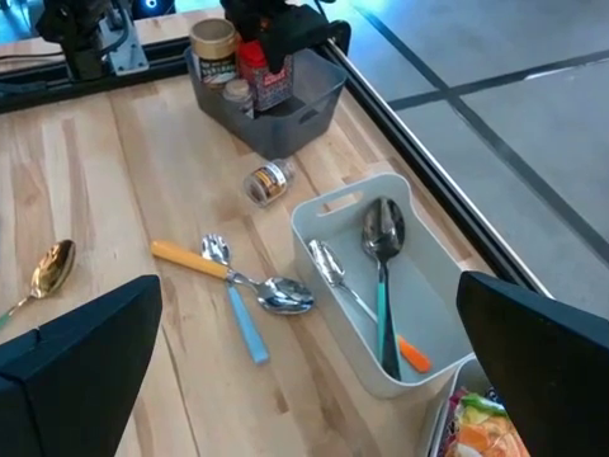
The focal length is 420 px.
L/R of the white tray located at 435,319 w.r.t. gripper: Right.
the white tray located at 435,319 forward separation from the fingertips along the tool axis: 0.270 metres.
